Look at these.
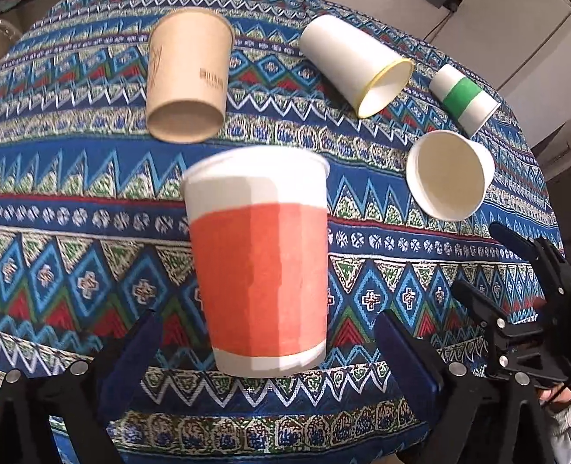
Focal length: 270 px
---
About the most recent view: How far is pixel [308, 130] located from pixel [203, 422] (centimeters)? 22.0 cm
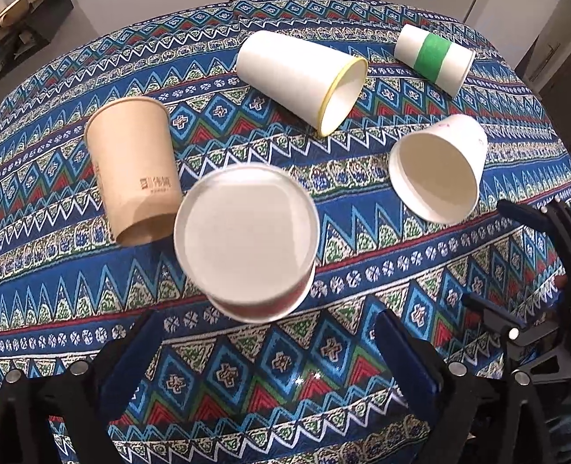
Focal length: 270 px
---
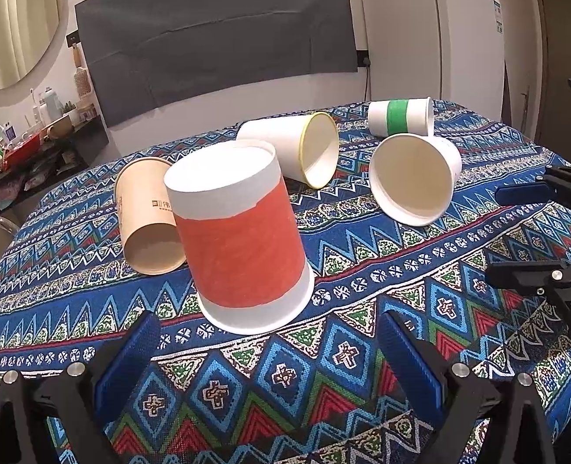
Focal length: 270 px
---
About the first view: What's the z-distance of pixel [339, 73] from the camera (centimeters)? 19.6 cm
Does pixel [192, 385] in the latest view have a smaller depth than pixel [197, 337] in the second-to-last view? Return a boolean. True
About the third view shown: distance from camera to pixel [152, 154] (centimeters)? 41.1 cm
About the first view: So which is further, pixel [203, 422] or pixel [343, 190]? Pixel [343, 190]
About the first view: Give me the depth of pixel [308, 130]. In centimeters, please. 20.7 cm
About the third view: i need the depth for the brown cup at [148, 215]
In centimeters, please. 16.6 cm
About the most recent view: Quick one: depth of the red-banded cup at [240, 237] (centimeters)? 11.3 cm
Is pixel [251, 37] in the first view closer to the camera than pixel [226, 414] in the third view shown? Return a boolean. False
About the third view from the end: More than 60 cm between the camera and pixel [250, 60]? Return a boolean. False
